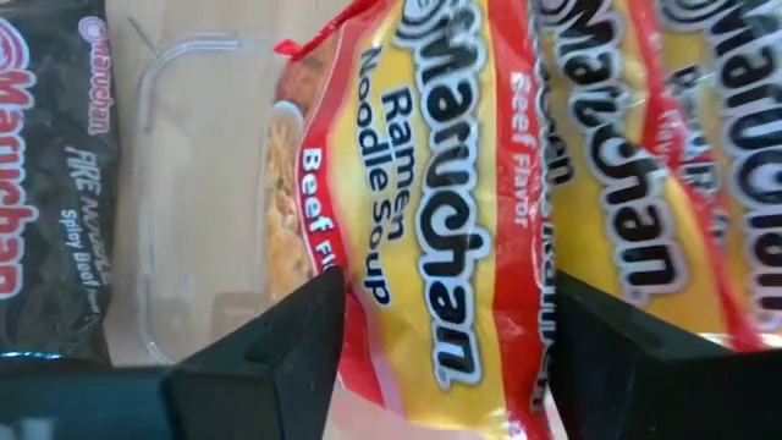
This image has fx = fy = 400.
In the gripper's camera frame, the direction toward the glossy orange Maruchan packet at (x=408, y=190) is up.
Only counting the approach direction, the dark packet at (x=58, y=117) is forward of the fingertip plane by 2.0 in.
From the hand's current position, the dark packet at (x=58, y=117) is to the left.
Laterally, the glossy orange Maruchan packet at (x=408, y=190) lies away from the gripper tips by 0.2 in to the left.
